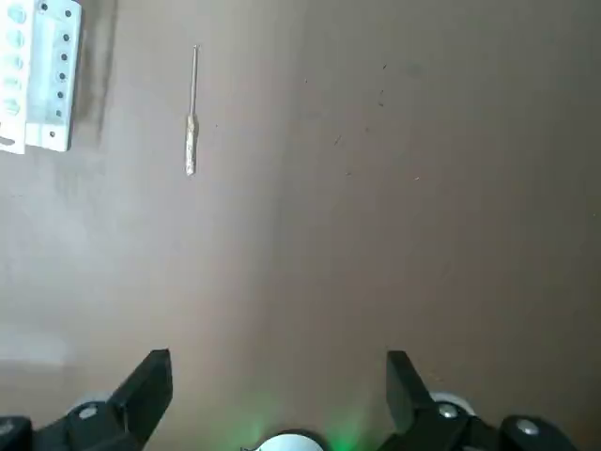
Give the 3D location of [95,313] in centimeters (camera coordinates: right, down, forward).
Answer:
(-36.9, 15.4, 64.5)

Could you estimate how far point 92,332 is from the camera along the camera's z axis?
65.3 cm

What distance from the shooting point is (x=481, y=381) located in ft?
2.22

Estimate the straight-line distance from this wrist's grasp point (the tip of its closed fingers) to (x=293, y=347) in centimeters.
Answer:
52.9

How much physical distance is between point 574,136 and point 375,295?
41.1cm

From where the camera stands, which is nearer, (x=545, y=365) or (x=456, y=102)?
(x=456, y=102)

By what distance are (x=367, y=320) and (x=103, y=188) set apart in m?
0.50

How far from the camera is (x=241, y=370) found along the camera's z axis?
67.0cm

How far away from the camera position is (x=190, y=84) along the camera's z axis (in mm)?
560

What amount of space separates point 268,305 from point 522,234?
1.488ft

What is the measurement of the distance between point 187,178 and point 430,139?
397 mm

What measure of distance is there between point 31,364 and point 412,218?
0.74 meters

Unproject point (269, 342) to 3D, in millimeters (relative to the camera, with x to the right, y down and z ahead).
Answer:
(-57, 209, 657)

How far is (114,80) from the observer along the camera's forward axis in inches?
21.95

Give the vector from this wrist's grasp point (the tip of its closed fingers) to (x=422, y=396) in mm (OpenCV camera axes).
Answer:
(44, -4, -49)

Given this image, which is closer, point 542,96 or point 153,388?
point 153,388

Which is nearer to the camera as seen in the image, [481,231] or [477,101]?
[477,101]

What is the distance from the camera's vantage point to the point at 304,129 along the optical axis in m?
0.57

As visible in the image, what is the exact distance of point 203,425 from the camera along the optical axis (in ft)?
2.28

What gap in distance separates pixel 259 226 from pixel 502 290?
440mm

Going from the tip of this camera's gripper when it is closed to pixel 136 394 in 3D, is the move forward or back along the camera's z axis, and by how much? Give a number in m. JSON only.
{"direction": "back", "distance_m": 0.046}

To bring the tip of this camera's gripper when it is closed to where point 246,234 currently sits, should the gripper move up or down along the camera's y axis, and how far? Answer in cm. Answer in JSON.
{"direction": "up", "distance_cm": 4.2}

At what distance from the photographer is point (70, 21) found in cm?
52.2

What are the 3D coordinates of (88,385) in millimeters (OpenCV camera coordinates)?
(-400, 298, 677)

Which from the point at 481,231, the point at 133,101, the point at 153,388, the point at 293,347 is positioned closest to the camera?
the point at 153,388

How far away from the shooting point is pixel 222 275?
24.77 inches

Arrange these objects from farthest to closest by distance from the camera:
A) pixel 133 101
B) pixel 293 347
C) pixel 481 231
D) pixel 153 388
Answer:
1. pixel 293 347
2. pixel 481 231
3. pixel 133 101
4. pixel 153 388
